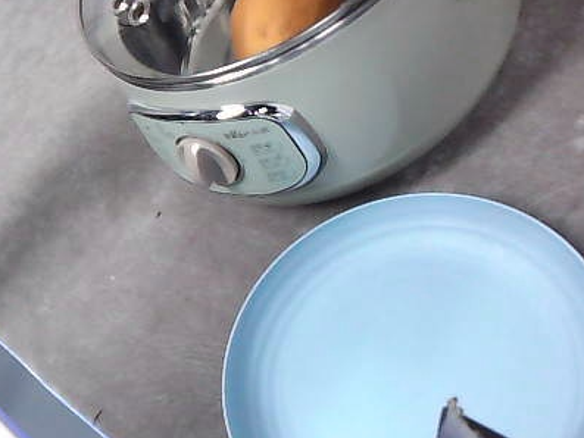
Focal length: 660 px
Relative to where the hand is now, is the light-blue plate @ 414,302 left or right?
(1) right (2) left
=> (1)
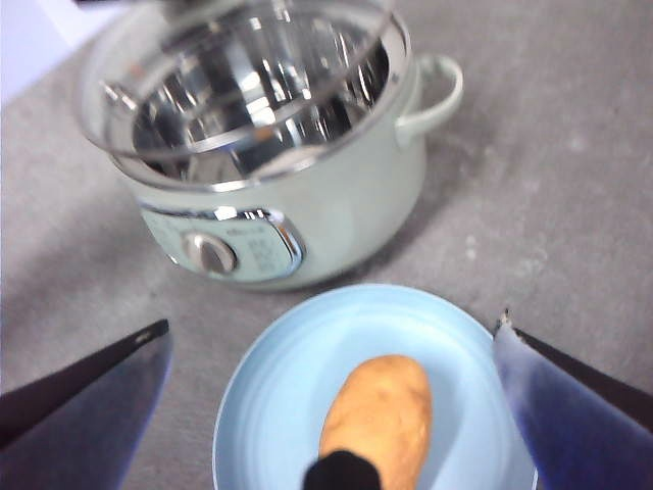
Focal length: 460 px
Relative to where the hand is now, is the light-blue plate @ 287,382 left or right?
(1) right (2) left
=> (2)
